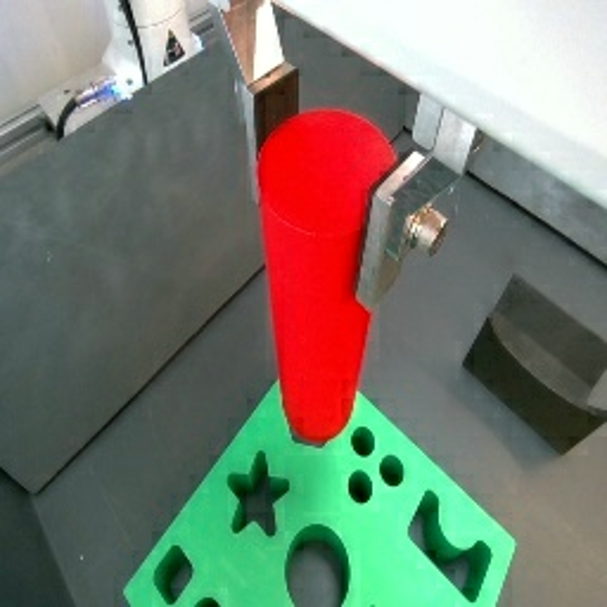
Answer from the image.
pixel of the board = (212, 563)
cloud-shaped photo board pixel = Can't see any cloud-shaped photo board.
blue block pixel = Can't see any blue block.
